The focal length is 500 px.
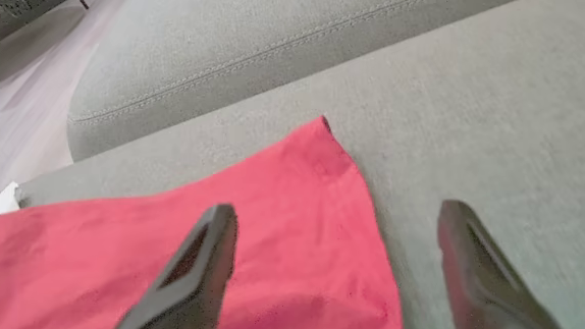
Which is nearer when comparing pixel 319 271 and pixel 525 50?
pixel 319 271

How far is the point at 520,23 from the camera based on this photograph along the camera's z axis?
26.8cm

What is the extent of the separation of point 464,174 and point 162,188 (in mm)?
159

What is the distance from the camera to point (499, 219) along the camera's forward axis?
0.17 meters

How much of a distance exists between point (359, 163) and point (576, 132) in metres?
0.09

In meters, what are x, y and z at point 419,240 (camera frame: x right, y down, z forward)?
(0.046, 0.028, 0.178)

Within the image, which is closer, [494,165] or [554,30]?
[494,165]

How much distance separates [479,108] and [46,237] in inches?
7.95

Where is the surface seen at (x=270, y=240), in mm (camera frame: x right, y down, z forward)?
(-8, 28, 186)

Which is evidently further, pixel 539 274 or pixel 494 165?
pixel 494 165

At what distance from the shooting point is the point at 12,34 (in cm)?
264.5

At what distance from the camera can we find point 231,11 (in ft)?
1.73

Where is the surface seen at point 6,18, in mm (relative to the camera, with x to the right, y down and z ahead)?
(-1425, -728, 2607)

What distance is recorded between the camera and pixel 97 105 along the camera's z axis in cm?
54.6

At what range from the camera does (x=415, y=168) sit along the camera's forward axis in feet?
0.68

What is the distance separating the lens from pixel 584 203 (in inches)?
6.34

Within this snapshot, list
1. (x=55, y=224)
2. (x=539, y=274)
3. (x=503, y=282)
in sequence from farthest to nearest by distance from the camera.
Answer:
(x=55, y=224) → (x=539, y=274) → (x=503, y=282)

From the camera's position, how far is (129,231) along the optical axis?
0.715ft

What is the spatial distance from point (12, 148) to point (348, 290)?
1.58 meters

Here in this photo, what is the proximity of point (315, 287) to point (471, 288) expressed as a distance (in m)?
0.08

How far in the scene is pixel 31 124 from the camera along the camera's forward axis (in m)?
1.58

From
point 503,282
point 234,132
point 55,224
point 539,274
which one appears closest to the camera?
point 503,282

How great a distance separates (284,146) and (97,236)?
0.09 m
